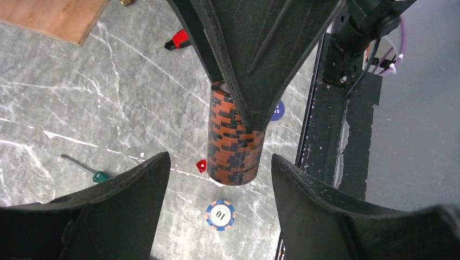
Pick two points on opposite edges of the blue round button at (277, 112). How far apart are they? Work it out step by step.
Real size ≈ 3.7 cm
Edge pixels: (274, 120), (283, 103)
Size in pixels = √((283 − 274)² + (120 − 103)²) = 19 px
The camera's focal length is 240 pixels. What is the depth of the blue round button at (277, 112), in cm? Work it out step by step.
Distance = focal length × real size ÷ size in pixels = 240 × 3.7 ÷ 19 = 46.7 cm
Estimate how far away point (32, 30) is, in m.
0.450
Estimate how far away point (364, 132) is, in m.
0.423
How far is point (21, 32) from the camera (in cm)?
45.2
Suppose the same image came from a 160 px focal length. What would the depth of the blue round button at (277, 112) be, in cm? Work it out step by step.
Distance = focal length × real size ÷ size in pixels = 160 × 3.7 ÷ 19 = 31.2 cm
